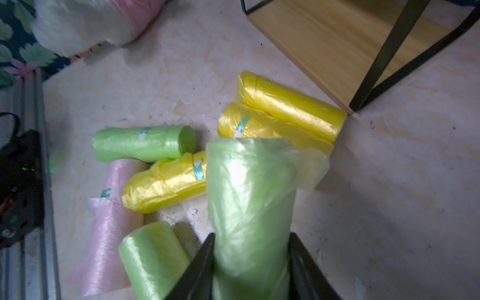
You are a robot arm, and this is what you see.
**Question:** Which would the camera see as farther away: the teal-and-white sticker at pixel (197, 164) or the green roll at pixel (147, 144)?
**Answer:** The green roll

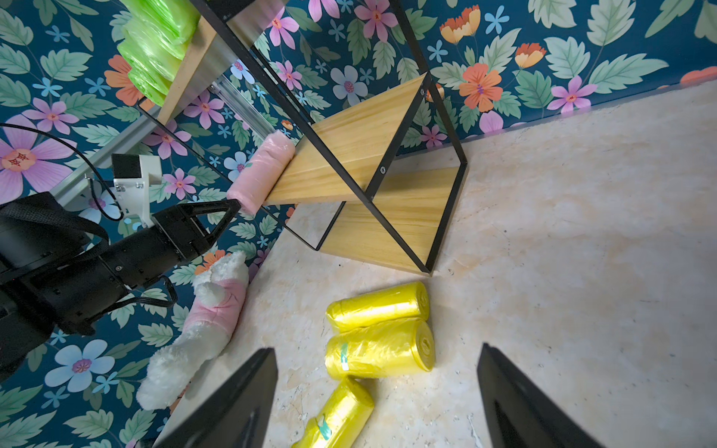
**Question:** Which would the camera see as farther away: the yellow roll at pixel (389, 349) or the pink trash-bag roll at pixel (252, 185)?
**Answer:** The pink trash-bag roll

